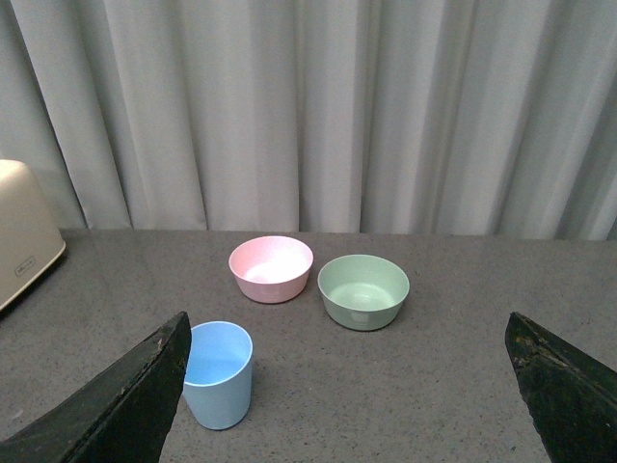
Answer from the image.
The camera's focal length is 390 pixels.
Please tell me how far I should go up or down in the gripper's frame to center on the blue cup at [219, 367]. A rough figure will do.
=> The gripper should go 25 cm down.
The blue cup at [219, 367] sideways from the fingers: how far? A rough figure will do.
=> It comes to 10 cm to the left.
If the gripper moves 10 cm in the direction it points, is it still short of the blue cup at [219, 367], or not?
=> Yes.
